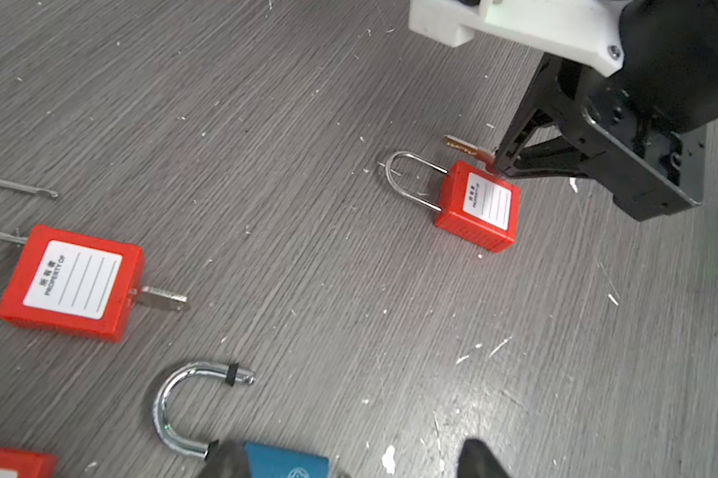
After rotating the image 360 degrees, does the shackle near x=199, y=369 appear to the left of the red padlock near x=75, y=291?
no

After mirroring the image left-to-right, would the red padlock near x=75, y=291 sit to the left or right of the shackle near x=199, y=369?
right

